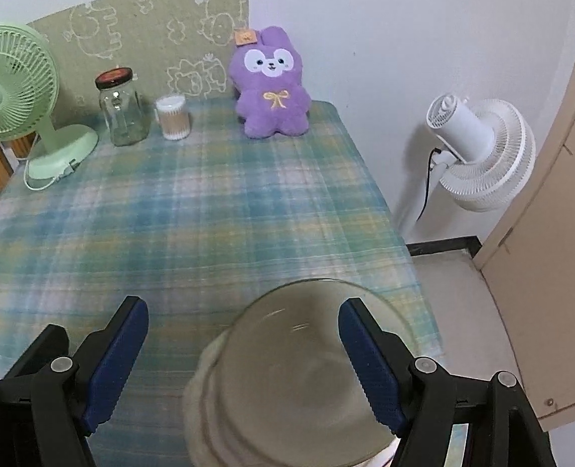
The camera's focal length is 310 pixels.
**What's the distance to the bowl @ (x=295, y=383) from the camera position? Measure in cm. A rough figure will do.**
About 18cm.

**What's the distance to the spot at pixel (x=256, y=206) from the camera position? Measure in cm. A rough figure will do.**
About 43cm.

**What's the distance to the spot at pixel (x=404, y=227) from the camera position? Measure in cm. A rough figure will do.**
About 83cm.

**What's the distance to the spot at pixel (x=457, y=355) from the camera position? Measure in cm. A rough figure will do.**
About 102cm.

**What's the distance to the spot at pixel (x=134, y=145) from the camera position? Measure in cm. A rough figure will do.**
About 52cm.

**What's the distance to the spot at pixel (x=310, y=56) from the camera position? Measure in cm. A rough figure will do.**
About 58cm.

